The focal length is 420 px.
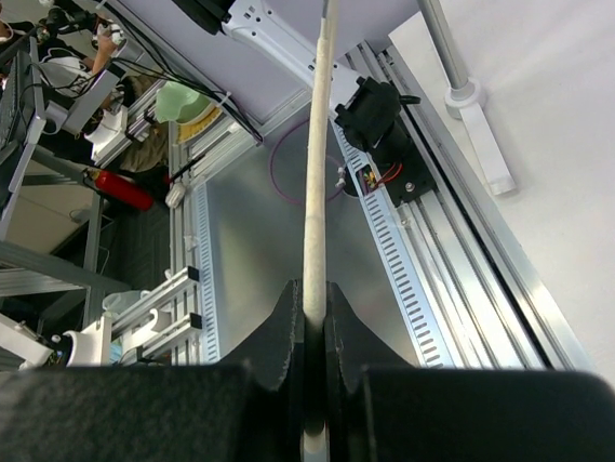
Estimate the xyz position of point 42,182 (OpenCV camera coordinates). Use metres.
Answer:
(-1.682, -0.309, 2.722)

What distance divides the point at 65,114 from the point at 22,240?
9.369 feet

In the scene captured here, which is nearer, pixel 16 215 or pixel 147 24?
pixel 147 24

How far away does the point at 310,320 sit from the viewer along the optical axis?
11.4cm

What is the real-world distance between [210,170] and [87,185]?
2104 mm

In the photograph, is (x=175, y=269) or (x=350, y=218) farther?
(x=175, y=269)

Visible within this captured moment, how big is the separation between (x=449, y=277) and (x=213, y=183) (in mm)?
620

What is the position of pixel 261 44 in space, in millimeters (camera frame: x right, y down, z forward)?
(-60, -240, 547)

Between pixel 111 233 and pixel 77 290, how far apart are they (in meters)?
0.671

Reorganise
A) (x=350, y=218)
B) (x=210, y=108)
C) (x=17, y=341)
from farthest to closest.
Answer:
(x=210, y=108)
(x=17, y=341)
(x=350, y=218)

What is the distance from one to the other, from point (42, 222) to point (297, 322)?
3512mm

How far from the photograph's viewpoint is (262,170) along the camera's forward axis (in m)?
0.895

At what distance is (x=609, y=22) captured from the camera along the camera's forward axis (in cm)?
56.1

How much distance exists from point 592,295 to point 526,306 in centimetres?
6.8

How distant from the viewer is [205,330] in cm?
78.9

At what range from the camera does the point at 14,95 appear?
27.11 inches

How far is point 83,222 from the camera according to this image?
10.321 ft

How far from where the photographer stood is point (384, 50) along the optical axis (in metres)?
0.841

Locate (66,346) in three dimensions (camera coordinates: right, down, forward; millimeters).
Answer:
(-500, 240, 885)

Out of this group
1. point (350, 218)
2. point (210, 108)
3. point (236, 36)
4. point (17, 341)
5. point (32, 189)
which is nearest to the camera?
point (236, 36)

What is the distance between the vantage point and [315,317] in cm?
11.4

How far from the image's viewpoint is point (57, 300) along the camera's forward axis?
255.0cm

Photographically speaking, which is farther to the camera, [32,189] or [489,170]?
[32,189]
